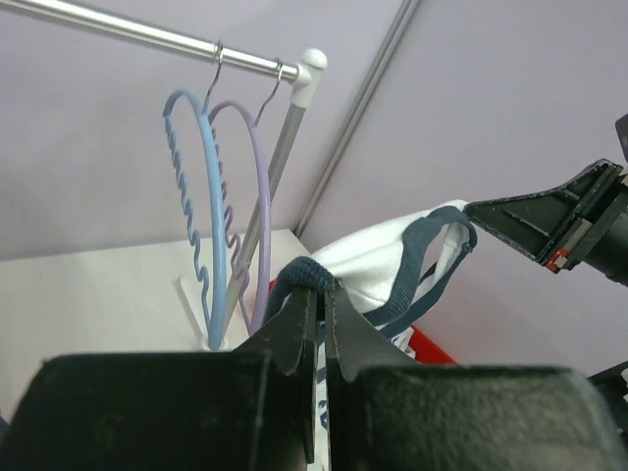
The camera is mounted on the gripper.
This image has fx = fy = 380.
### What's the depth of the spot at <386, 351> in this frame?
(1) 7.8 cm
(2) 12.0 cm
(1)

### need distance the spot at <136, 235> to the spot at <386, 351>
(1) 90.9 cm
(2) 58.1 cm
(1)

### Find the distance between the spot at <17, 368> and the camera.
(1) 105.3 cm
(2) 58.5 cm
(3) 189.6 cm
(2)

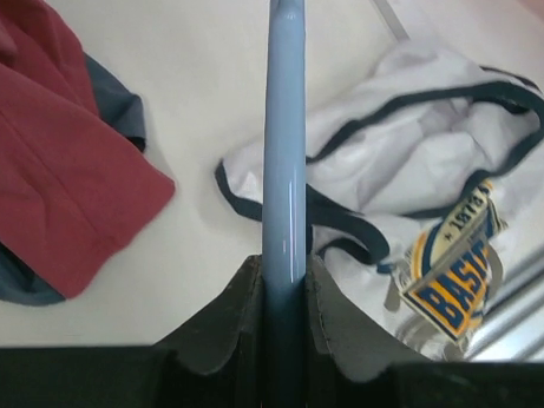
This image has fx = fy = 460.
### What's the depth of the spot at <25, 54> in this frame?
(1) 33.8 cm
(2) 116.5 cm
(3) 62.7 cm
(1)

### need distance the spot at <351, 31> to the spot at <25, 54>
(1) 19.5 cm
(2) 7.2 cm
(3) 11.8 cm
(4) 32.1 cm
(4)

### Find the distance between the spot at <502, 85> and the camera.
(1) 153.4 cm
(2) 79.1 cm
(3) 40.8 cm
(3)

